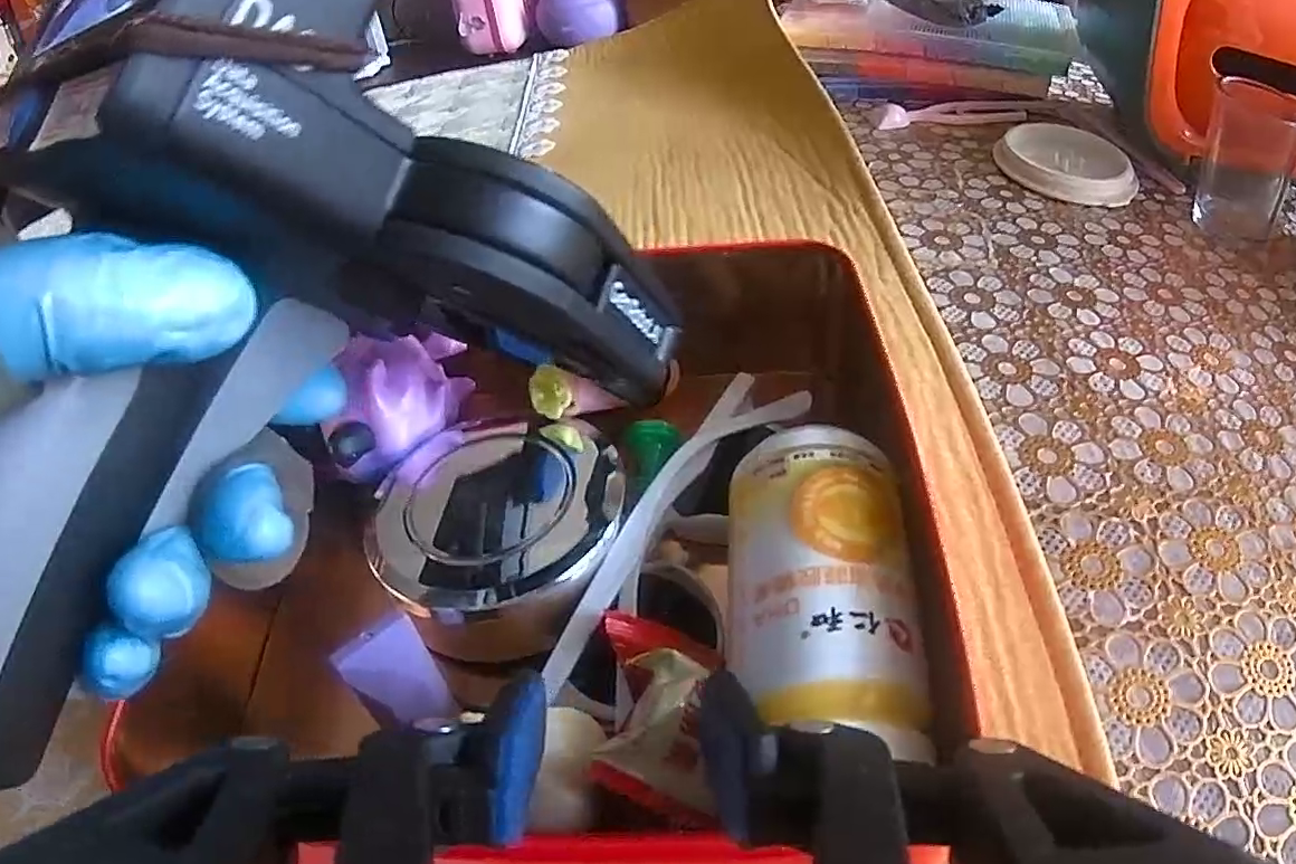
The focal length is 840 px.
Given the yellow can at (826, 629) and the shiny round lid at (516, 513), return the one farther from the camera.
the shiny round lid
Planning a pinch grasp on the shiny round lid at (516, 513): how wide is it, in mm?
74 millimetres
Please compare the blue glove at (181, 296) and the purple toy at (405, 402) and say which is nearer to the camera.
the blue glove
